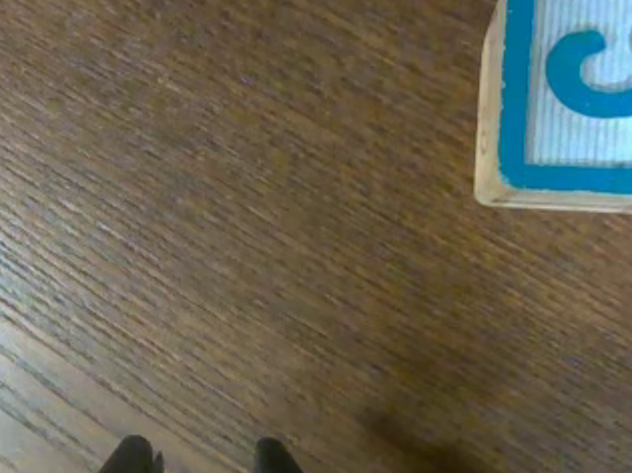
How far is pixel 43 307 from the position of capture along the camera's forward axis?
12.8 cm

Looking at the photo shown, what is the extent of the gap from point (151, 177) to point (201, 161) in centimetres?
1.1

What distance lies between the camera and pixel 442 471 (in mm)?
117

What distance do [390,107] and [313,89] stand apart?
0.046ft

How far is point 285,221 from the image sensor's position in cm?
12.2

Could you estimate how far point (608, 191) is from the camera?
85mm

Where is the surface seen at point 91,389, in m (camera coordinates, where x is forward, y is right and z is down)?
(0.126, -0.045, 0.031)

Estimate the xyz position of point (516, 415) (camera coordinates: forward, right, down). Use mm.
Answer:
(116, 33, 30)

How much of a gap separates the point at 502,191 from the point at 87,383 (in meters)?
0.086

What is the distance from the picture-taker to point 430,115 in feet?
0.389

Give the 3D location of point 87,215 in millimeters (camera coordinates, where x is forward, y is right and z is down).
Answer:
(127, -46, -4)

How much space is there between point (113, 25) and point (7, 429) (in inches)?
3.45

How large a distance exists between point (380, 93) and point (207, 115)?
32mm

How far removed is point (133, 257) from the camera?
0.412 ft

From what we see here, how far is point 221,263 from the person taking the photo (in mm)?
123

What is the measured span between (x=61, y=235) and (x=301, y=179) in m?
0.051

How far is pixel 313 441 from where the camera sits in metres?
0.120

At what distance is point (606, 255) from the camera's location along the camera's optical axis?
0.115m
